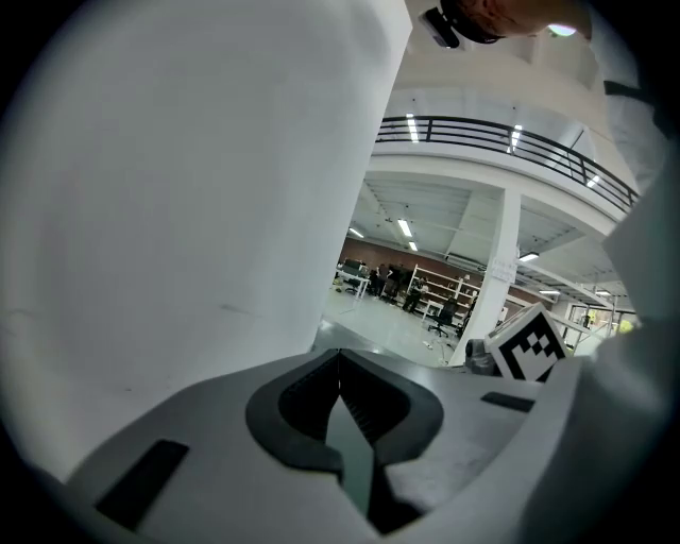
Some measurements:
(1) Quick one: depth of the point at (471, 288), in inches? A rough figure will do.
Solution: 173 in.
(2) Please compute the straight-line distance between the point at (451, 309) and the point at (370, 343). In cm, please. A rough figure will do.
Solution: 344 cm.
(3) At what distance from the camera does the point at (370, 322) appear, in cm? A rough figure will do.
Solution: 345 cm.
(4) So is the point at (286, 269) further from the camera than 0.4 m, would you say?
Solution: No.
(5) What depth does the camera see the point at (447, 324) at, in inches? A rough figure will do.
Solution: 155 in.
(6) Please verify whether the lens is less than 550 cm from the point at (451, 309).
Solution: Yes.
